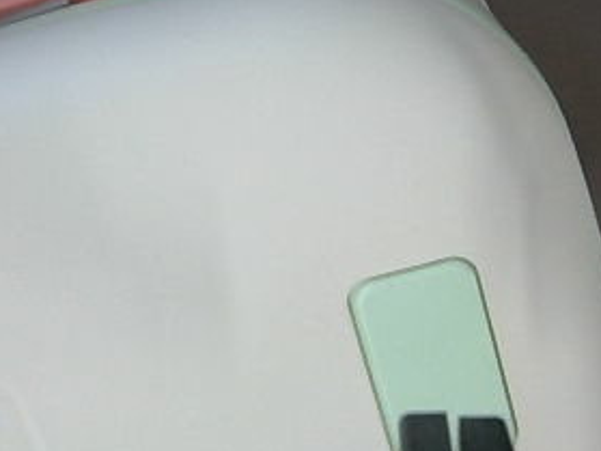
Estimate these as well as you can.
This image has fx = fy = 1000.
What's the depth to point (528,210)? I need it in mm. 195 mm
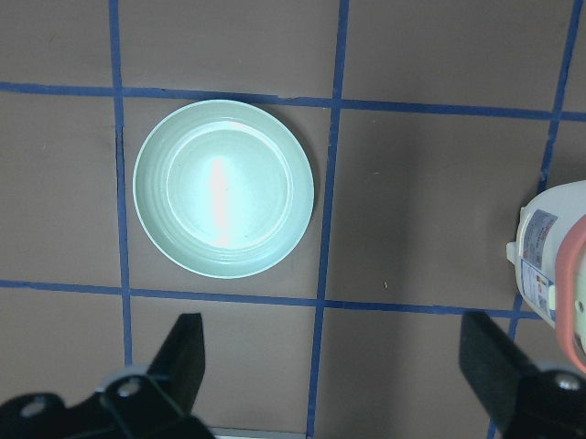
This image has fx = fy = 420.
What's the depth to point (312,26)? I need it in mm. 456 mm
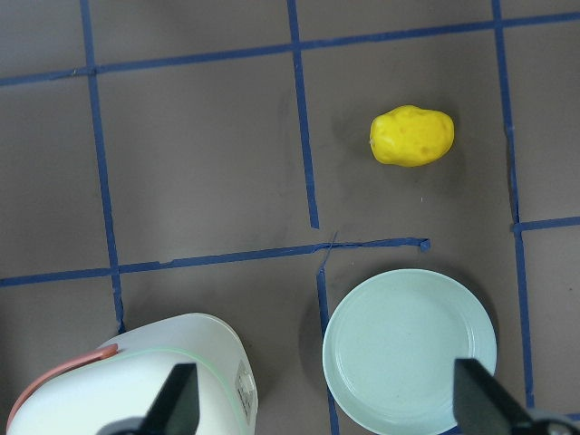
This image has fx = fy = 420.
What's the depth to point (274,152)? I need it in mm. 492 mm
